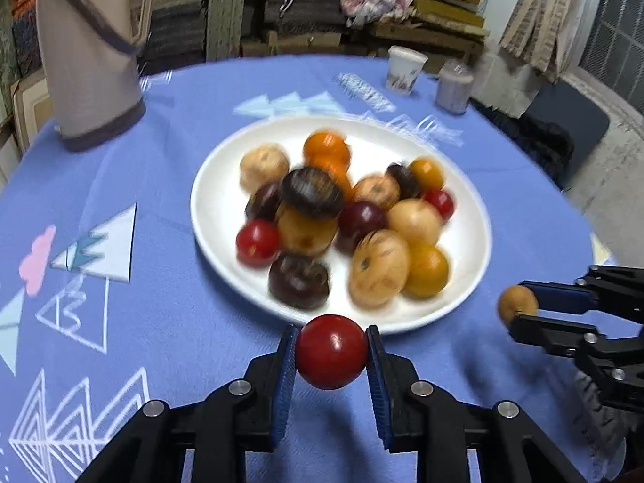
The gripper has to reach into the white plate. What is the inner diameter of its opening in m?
Around 0.24 meters.
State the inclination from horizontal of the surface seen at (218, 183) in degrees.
Around 48 degrees.
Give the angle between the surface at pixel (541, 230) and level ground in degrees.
Around 0 degrees.
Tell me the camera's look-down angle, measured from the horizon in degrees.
Around 50 degrees.
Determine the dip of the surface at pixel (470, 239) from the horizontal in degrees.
Around 51 degrees.
